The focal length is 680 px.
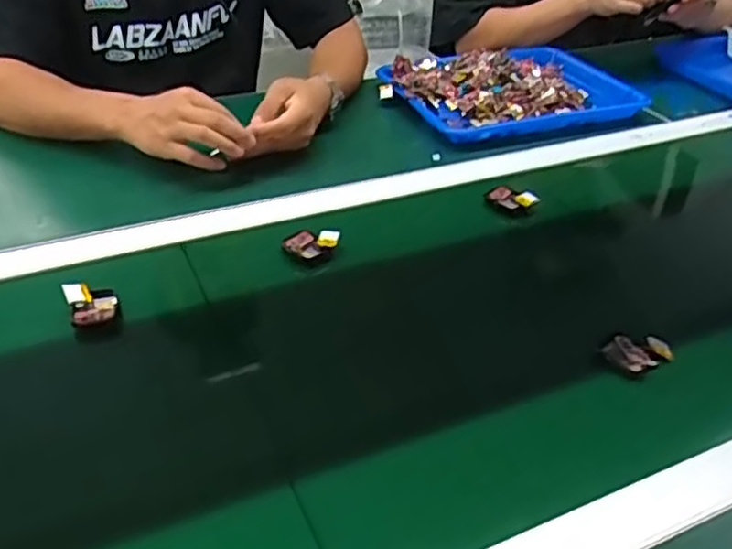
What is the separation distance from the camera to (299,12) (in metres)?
1.05

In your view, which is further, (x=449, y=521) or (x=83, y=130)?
(x=83, y=130)

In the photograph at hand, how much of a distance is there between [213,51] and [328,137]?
27.5 cm

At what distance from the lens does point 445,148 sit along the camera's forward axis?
0.87 metres

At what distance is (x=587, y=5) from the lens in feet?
3.50

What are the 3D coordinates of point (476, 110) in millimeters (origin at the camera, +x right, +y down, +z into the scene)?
(147, -219, 914)

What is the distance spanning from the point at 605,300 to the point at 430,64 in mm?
766

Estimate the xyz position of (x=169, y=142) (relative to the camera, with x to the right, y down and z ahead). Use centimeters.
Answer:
(-20.9, -14.1, 73.0)

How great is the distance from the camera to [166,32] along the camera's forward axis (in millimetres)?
971

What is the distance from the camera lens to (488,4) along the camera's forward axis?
1.16 m

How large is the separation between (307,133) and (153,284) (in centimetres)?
27.7

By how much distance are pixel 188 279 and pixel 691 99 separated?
868 mm

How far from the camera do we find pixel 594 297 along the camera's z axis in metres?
1.50

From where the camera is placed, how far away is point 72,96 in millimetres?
783

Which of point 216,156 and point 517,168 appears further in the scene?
point 517,168

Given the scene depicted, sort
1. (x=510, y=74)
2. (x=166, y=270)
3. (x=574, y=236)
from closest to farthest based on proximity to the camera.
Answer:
(x=166, y=270), (x=510, y=74), (x=574, y=236)

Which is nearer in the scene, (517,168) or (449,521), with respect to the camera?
(449,521)

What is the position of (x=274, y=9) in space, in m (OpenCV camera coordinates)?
(-0.136, -0.395, 1.021)

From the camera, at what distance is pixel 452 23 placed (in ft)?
3.89

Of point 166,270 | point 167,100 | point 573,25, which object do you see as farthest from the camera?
point 573,25

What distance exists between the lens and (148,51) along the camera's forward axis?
975 mm

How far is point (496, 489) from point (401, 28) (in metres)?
1.93

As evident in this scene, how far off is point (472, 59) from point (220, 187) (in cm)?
43.3
